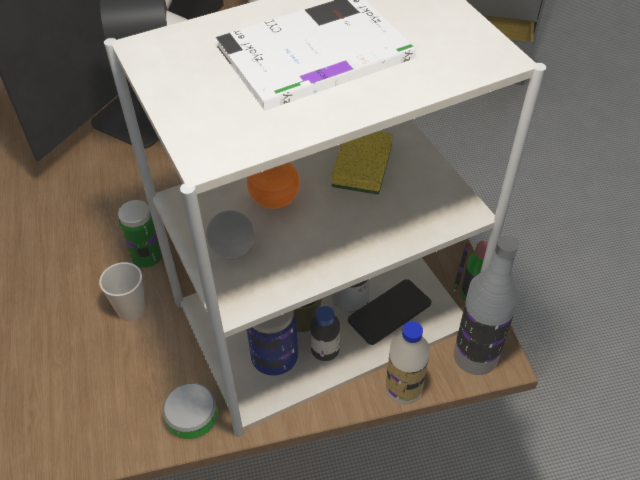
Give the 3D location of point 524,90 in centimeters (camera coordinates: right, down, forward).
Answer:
(78.5, -57.4, 285.6)

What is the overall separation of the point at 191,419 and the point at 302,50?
1.990ft

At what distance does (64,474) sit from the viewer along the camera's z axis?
3.754ft

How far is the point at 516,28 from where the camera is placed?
279.6cm

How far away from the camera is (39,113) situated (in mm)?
1398

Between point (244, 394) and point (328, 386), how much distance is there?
0.453 feet

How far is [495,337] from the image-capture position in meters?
1.161

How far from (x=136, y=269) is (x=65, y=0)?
1.667ft

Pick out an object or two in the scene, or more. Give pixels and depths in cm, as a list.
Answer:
- jar (139, 233): 132.2 cm
- ball (230, 234): 99.9 cm

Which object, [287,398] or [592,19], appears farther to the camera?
[592,19]

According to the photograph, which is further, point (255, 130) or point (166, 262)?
point (166, 262)

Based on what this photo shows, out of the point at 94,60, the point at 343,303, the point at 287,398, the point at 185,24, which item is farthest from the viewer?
the point at 94,60

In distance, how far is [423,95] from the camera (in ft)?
2.779

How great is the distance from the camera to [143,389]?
1.237 metres

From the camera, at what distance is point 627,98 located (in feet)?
9.252

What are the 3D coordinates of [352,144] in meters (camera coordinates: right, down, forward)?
(0.051, -0.149, 1.159)

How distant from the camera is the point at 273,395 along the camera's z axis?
1213 mm

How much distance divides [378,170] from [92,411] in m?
0.605
